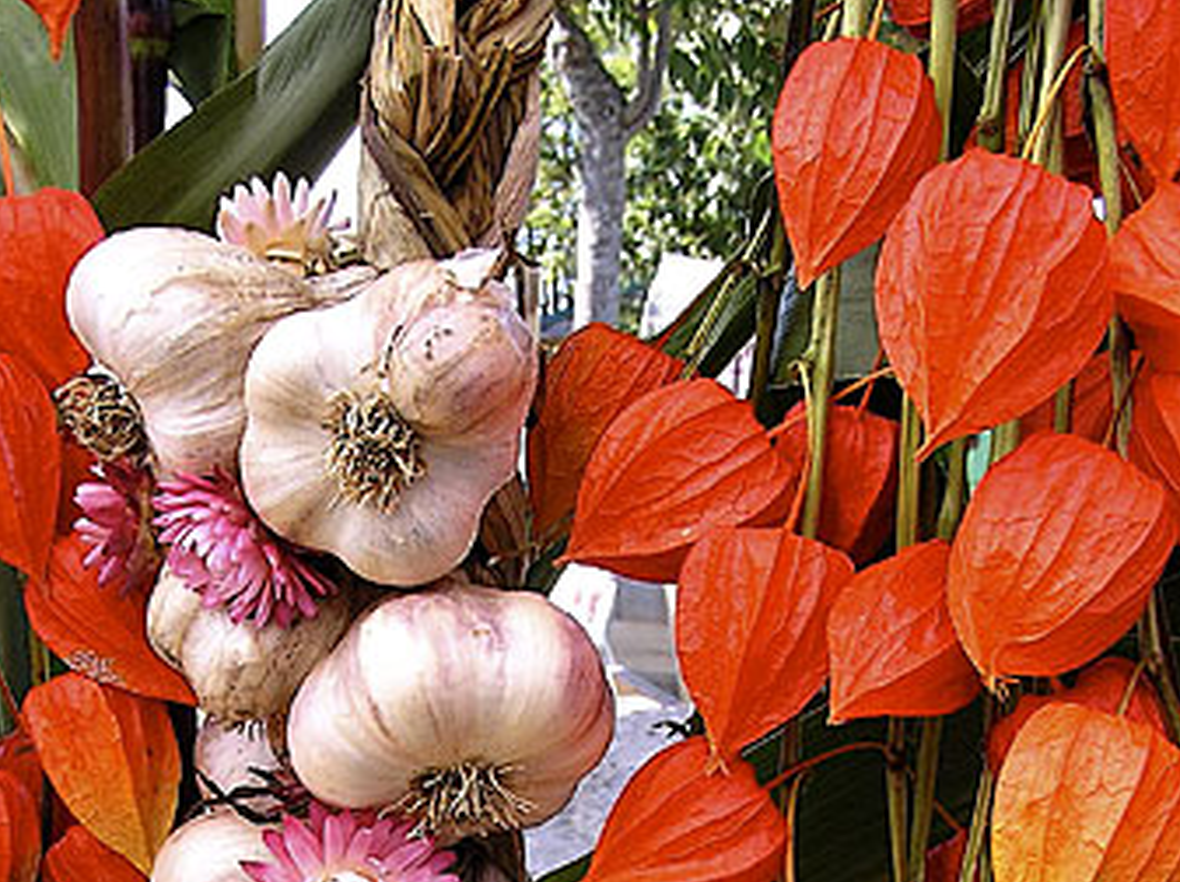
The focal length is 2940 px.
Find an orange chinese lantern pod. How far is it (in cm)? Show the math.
Pixel: (992, 292)
Endpoints: (947, 442), (1024, 162)
Apparent size = √((1024 − 947)² + (442 − 162)²) = 290 px
True size ≈ 5.4 cm
Depth = focal length × true size / apparent size = 2940 × 5.4 / 290 = 54.7 cm
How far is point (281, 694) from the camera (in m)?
0.620
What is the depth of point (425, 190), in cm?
61.3
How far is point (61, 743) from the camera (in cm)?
69.2
